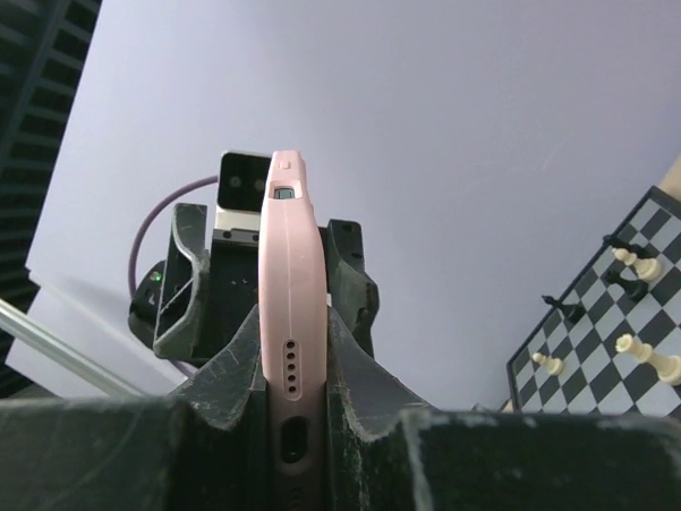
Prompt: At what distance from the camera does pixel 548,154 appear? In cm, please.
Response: 72.7 centimeters

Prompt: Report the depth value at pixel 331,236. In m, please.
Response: 0.320 meters

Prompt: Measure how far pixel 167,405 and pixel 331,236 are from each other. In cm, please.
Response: 28.3 centimeters

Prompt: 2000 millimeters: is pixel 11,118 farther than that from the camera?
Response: yes

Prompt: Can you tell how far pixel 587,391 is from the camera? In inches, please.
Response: 21.1 inches

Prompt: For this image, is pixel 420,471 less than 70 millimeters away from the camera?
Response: yes

